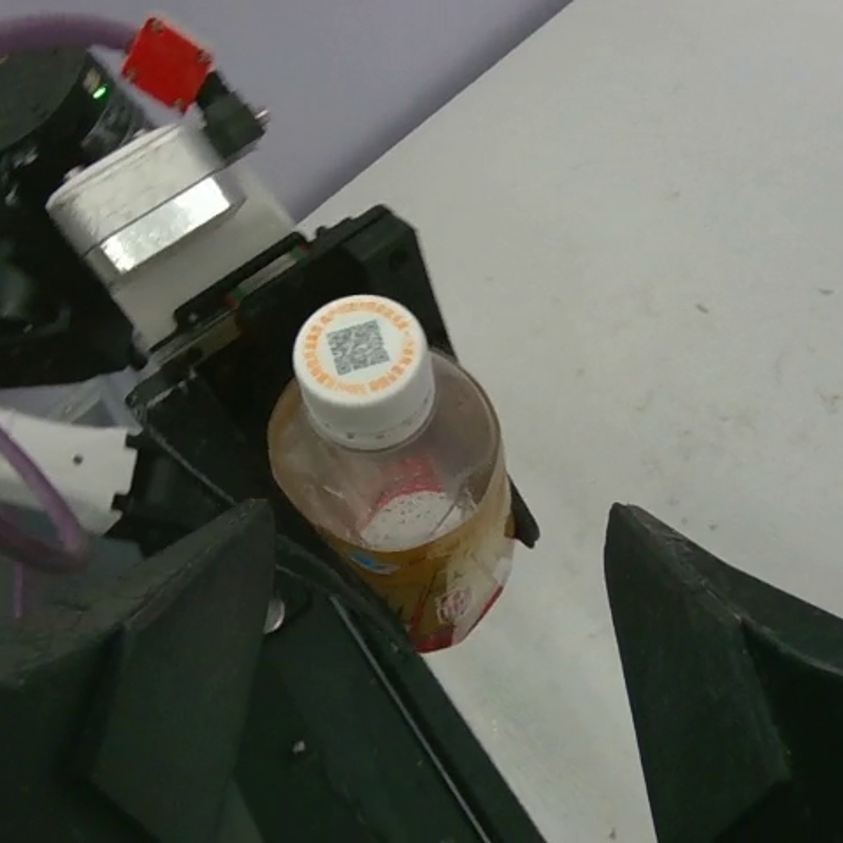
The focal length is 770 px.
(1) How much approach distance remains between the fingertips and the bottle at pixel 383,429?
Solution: 2.8 cm.
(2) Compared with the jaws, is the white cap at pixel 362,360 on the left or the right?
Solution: Left.
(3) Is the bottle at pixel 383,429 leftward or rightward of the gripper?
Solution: Left.
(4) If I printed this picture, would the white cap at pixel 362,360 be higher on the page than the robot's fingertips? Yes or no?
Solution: Yes.
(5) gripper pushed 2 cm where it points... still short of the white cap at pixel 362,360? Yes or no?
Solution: Yes.
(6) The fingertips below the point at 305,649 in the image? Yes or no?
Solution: No.
